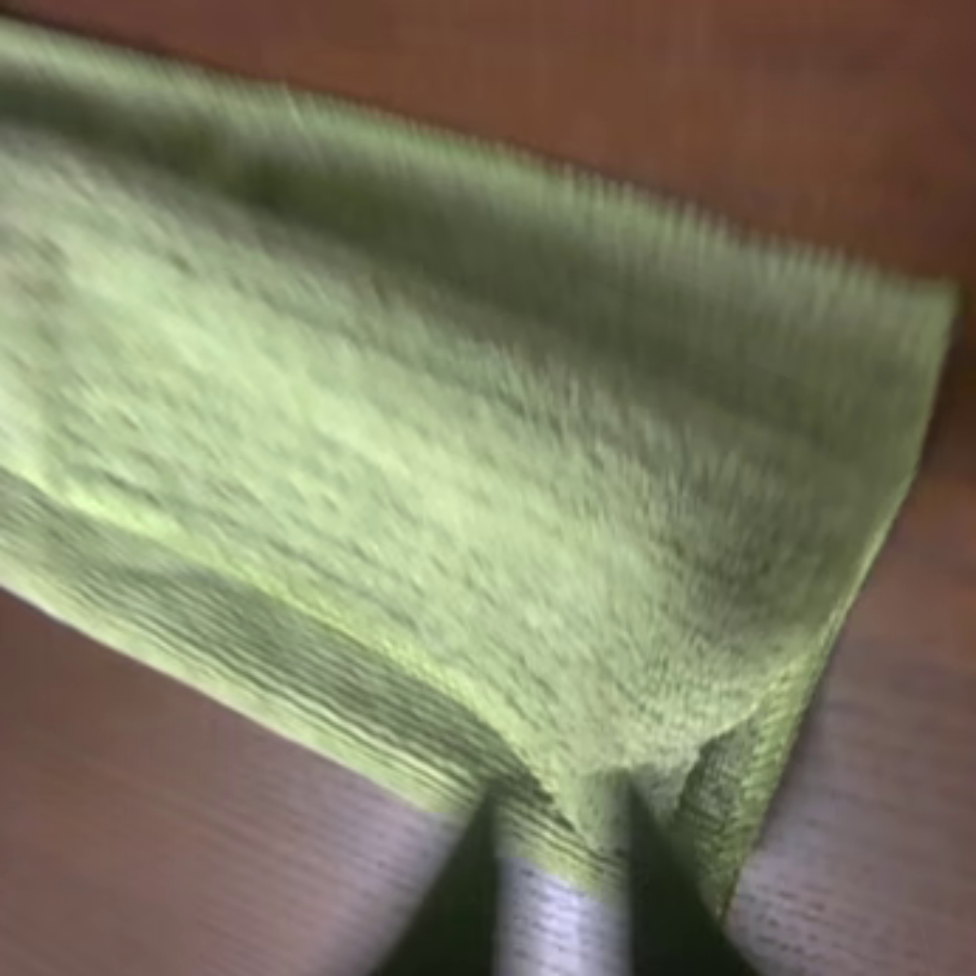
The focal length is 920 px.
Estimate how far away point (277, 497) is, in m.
0.190
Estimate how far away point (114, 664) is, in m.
0.220
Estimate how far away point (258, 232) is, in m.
0.182
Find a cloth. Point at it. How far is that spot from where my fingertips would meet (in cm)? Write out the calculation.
Where the fingertips would meet: at (548, 839), depth: about 9.5 cm
Cloth: at (424, 435), depth: about 17.4 cm
Forward = object depth - fingertip depth = 17.4 - 9.5 = 7.9 cm
Right of the fingertips: about -2.4 cm
Down from the fingertips: about -4.8 cm
Total distance = sqrt(forward^2 + right^2 + down^2) = sqrt(7.9^2 + (-2.4)^2 + (-4.8)^2) = 9.6 cm
